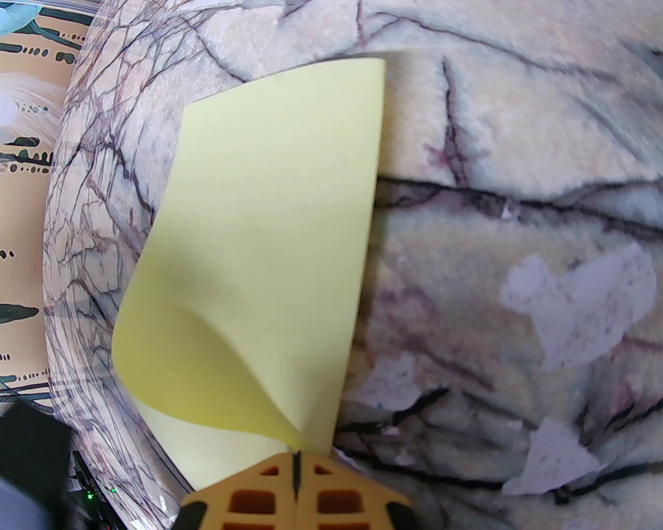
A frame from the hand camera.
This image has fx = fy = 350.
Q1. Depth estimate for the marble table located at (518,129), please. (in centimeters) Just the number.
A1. 5.6

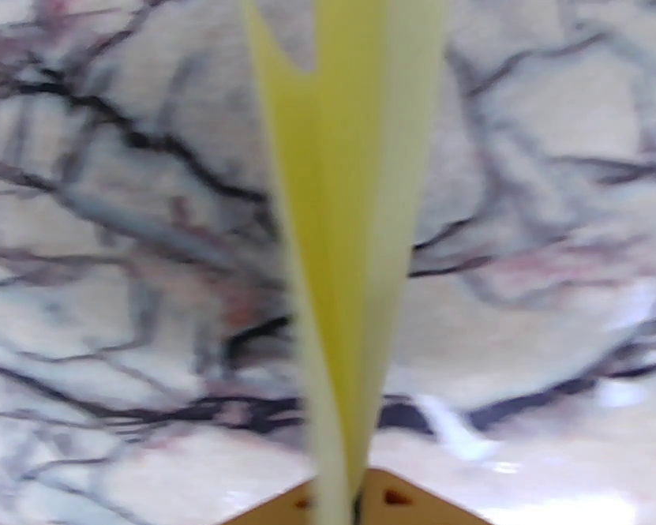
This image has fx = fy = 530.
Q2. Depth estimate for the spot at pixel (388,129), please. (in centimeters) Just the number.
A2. 16.4

